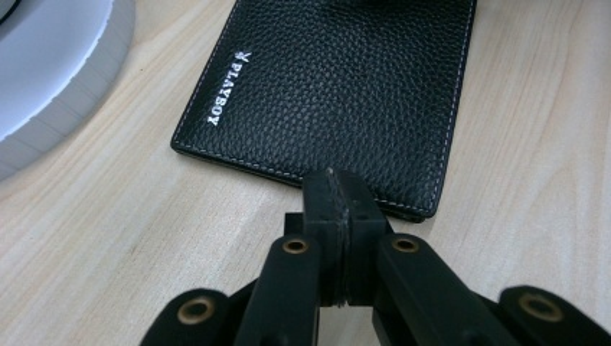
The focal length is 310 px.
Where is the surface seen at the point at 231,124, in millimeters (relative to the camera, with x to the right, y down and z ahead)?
(-28, -18, 117)

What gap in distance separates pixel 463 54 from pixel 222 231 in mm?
118

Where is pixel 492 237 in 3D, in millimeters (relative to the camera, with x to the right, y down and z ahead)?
(66, 23, 111)

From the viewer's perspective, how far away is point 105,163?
123mm

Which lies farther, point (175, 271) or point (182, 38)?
point (182, 38)

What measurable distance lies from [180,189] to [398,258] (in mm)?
90

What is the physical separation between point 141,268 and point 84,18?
0.357 feet

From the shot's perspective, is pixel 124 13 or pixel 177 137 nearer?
pixel 177 137

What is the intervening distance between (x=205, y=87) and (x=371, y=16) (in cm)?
7.5

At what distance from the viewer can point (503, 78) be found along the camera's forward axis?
0.448 ft

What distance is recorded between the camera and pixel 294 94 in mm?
121

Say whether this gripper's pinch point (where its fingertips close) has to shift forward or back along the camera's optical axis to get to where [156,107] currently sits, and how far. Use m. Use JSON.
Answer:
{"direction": "forward", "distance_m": 0.019}

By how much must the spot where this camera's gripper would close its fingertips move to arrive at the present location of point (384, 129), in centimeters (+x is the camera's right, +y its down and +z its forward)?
(2.0, -2.4, 0.3)

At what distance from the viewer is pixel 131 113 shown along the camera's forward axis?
13.1 cm

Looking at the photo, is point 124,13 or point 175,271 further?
point 124,13

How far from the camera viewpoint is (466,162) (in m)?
0.12

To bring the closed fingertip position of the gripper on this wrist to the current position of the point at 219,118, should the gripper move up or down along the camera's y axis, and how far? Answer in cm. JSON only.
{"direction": "up", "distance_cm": 2.8}

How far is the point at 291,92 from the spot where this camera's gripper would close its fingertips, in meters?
0.04

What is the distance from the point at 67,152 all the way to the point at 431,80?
5.84 inches

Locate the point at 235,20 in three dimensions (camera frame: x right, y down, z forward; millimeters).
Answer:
(-30, -65, 133)

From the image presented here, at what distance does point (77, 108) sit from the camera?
0.411 ft

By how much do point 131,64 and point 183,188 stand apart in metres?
0.07

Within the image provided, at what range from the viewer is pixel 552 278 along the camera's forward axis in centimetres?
10.5

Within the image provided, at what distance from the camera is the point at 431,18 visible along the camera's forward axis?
133 mm

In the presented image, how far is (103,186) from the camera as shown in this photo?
4.70 inches
